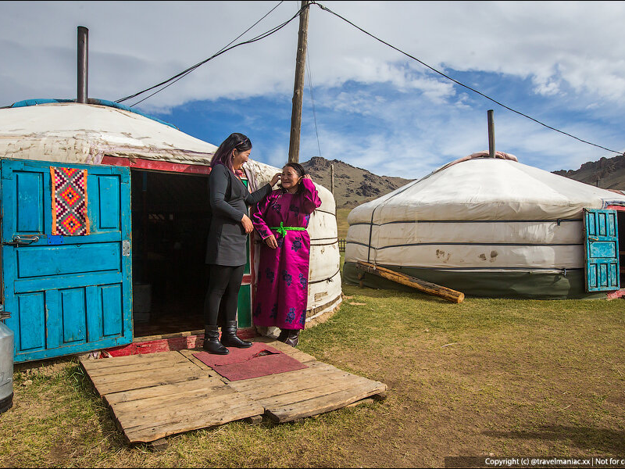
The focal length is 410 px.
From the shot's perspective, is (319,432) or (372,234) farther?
(372,234)

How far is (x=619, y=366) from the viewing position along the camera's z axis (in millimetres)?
2896

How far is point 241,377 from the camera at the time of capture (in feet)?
7.54

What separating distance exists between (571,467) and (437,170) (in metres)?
7.00

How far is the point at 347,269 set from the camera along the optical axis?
26.2 ft

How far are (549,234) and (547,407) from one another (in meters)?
4.13

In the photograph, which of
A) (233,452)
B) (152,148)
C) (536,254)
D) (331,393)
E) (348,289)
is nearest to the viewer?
(233,452)

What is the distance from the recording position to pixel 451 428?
1.93 metres

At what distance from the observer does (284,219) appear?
3.26 m

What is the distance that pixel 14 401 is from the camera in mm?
2113

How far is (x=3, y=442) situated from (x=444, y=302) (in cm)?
494

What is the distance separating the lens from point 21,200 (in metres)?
2.43

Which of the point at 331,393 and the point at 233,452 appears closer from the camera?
the point at 233,452

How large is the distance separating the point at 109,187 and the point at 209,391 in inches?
58.8

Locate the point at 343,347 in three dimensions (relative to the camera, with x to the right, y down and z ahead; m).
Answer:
(0.25, 0.93, 3.36)

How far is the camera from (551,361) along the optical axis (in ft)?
9.95

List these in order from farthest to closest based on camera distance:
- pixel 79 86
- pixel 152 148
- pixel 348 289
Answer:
pixel 348 289 → pixel 79 86 → pixel 152 148

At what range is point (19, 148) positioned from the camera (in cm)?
257

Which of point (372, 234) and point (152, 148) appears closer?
point (152, 148)

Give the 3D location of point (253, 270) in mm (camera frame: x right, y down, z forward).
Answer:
(-477, 289, 3349)

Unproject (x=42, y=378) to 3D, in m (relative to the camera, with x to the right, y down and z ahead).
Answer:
(-1.55, 0.83, 2.41)

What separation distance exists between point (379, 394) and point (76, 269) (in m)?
1.98

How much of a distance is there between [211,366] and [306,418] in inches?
31.1
